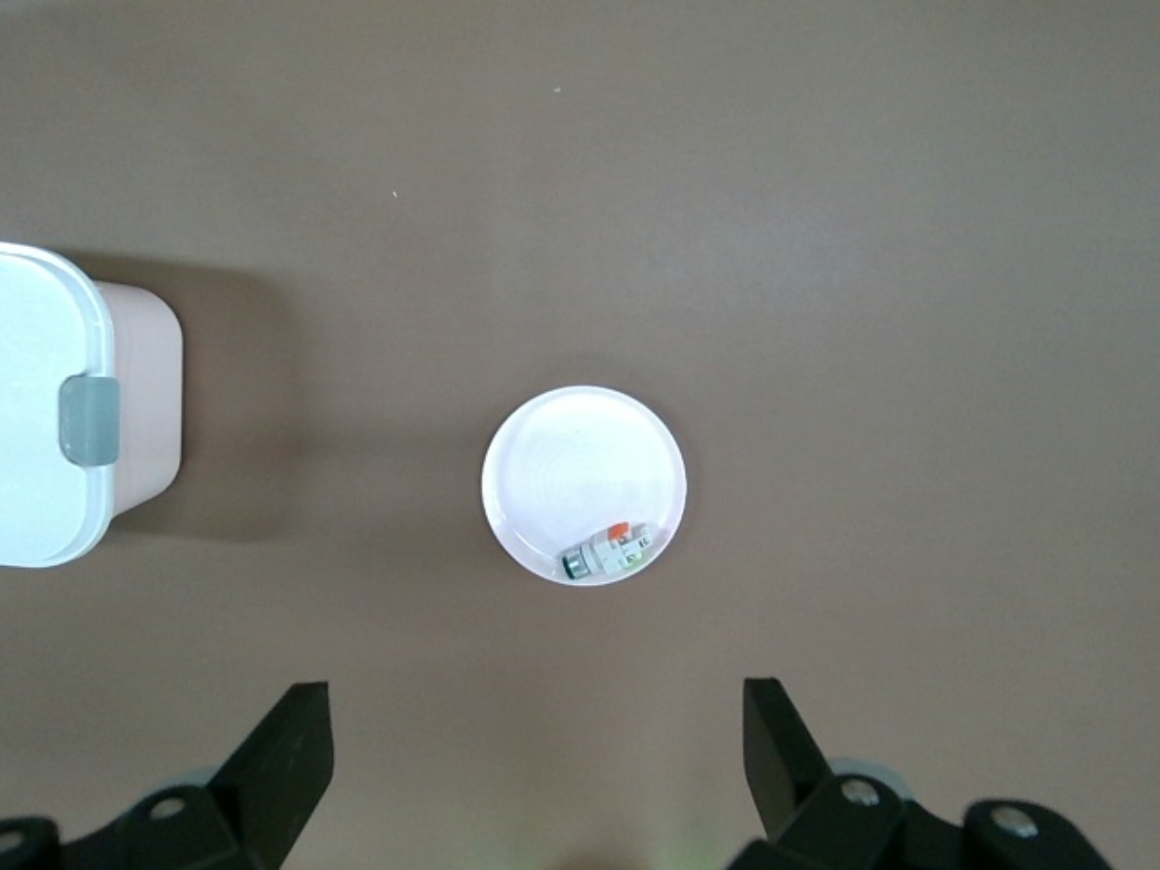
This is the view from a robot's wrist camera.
[INFO] width of the white plate in scene: 18.5 cm
[INFO] distance from camera to the white plate: 63.9 cm
